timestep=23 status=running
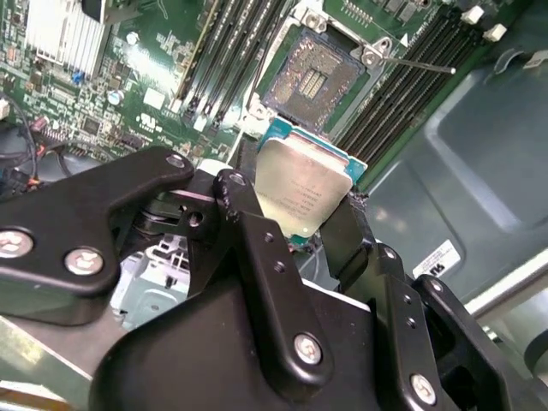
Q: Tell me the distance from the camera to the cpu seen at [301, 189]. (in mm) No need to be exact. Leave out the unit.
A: 146
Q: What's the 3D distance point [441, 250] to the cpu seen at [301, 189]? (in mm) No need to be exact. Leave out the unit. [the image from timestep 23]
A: 104
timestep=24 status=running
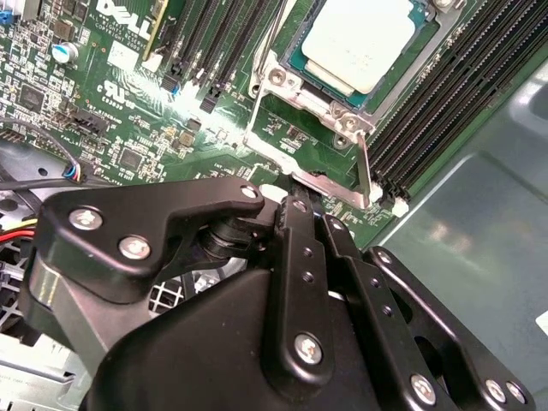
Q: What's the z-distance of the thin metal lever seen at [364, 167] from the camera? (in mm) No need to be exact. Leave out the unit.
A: 188
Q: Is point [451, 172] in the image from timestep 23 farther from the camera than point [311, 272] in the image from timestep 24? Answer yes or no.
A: yes
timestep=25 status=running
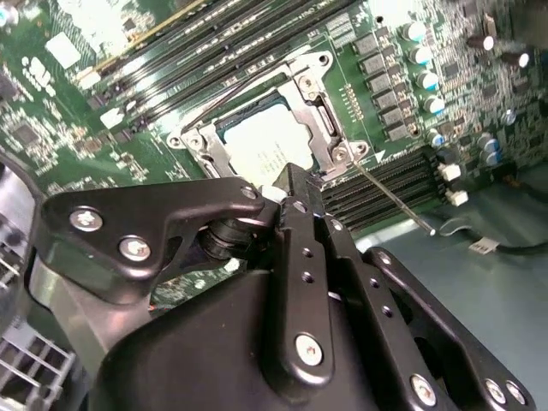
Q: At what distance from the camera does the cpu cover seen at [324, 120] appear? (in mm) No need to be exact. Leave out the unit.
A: 186
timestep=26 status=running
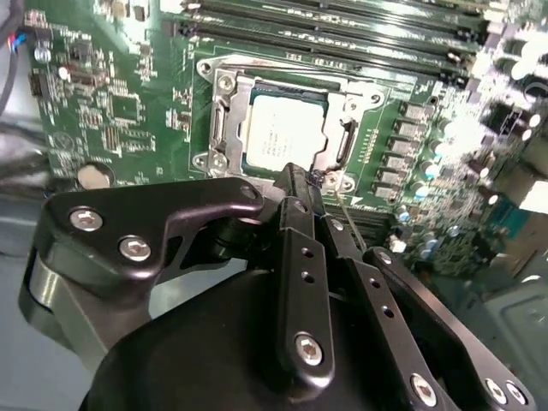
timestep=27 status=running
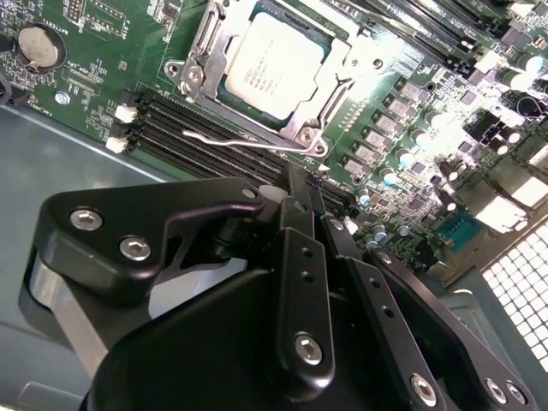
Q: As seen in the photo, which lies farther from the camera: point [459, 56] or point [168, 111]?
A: point [168, 111]
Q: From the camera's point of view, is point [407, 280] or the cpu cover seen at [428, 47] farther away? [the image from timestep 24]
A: cpu cover seen at [428, 47]
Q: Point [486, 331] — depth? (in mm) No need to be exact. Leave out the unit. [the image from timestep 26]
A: 195
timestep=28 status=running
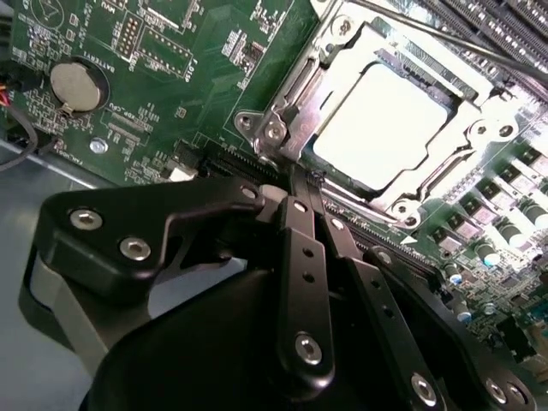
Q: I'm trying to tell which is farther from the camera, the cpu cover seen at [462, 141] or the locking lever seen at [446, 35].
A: cpu cover
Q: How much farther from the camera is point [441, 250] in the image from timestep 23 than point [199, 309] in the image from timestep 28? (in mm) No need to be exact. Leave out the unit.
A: 125
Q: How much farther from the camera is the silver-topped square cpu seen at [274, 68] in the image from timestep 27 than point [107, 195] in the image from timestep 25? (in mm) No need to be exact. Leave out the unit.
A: 94
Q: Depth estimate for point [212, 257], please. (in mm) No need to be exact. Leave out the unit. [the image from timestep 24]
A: 109
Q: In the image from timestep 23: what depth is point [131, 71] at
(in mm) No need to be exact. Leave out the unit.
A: 239
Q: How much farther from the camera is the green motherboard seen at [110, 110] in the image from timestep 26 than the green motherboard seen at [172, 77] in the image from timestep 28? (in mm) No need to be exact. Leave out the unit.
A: 58
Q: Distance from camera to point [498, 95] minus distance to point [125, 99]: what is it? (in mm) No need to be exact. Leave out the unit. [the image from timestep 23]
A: -39
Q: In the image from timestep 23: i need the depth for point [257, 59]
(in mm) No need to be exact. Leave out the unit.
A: 232
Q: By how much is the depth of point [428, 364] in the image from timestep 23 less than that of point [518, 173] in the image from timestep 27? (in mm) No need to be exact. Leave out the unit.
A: 110
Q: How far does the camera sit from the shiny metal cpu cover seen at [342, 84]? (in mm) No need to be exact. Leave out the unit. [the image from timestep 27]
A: 177
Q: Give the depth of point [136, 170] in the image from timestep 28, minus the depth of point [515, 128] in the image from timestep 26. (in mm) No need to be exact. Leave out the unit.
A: -25
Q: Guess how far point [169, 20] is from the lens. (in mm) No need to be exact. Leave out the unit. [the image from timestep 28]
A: 126
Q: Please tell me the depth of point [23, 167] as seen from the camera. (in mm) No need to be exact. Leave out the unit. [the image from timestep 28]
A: 148
